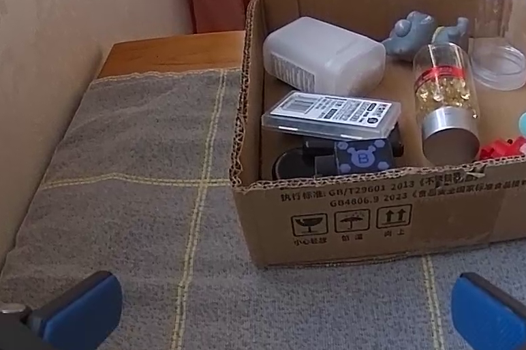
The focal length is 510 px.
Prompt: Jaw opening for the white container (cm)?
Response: 9.8

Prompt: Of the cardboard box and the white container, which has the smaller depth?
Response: cardboard box

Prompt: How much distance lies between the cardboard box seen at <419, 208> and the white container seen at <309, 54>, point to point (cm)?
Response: 15.9

